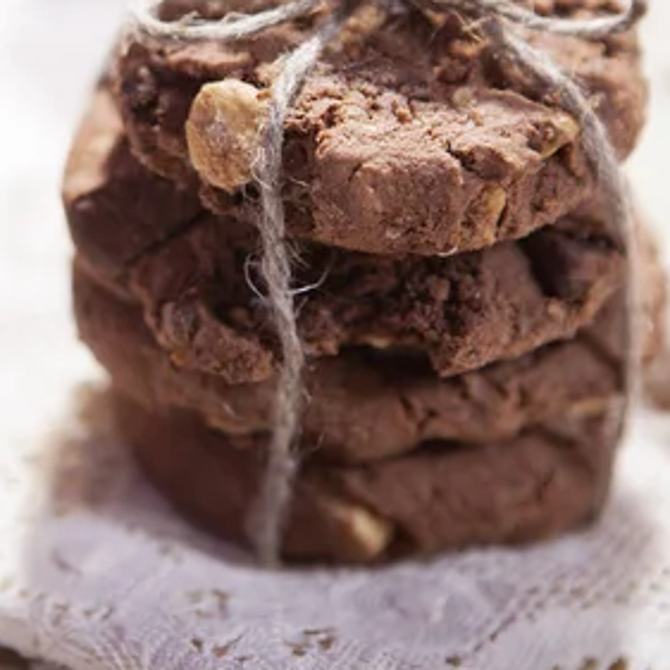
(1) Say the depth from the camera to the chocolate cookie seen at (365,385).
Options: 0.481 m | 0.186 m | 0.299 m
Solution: 0.299 m
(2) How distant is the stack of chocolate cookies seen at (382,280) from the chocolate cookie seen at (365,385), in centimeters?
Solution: 1.6 cm
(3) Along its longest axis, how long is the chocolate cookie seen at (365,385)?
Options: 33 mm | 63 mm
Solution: 63 mm
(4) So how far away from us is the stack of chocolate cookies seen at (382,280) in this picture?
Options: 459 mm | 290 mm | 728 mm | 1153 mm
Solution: 290 mm
